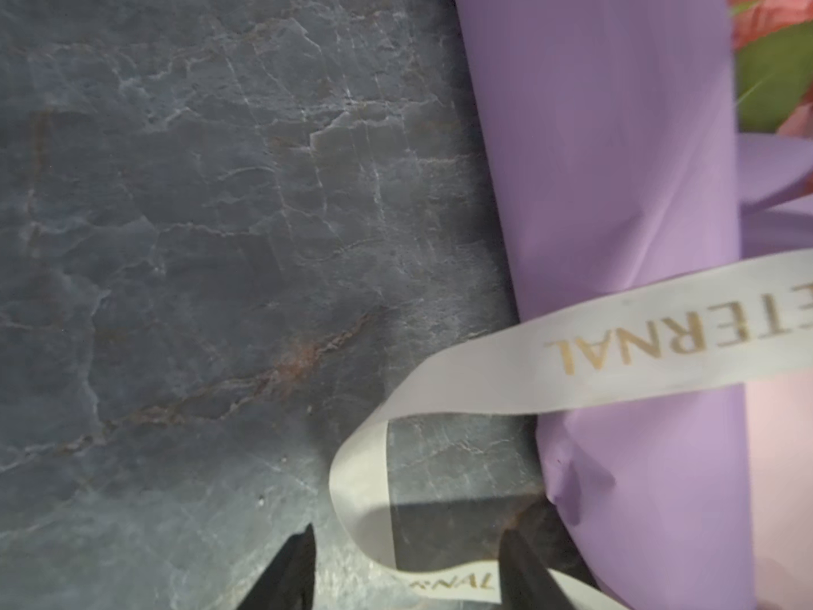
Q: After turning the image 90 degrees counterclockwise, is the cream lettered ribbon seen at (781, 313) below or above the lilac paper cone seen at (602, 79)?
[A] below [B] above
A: [B]
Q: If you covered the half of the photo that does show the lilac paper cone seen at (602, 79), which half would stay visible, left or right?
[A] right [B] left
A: [B]
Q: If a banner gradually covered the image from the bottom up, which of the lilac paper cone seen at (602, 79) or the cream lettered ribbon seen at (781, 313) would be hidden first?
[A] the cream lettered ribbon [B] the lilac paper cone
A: [A]
